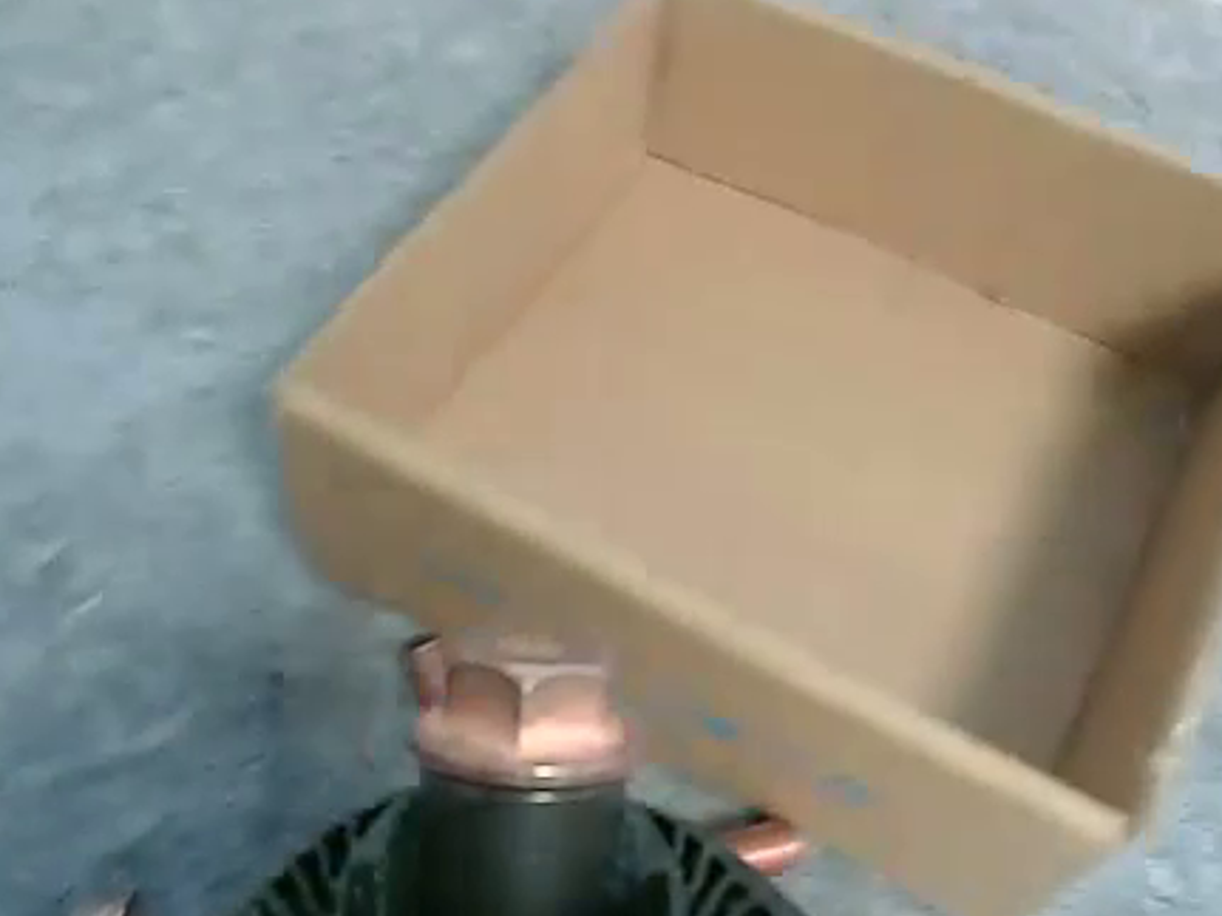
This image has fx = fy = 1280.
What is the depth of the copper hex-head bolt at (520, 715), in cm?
11.7
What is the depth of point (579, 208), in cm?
30.2
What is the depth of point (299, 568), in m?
0.259
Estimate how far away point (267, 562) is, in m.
0.258
